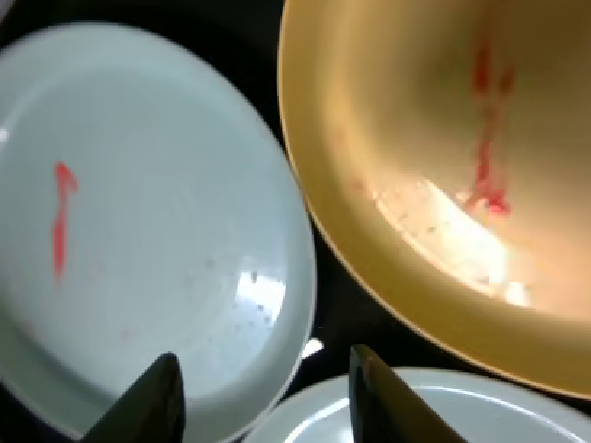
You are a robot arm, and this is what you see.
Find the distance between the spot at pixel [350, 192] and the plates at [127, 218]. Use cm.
10.3
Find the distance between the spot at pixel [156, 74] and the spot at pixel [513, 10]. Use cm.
12.2
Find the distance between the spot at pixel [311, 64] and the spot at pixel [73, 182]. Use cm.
12.5
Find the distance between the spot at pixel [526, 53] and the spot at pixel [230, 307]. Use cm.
13.9
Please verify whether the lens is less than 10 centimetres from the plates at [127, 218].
no
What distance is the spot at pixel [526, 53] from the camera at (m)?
0.141
